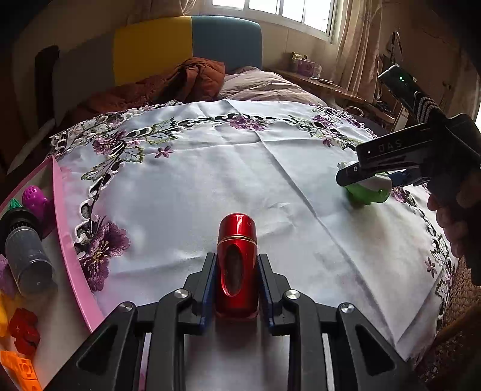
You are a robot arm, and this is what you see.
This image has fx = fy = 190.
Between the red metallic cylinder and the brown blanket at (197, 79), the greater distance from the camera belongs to the brown blanket.
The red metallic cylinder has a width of 21 millimetres.
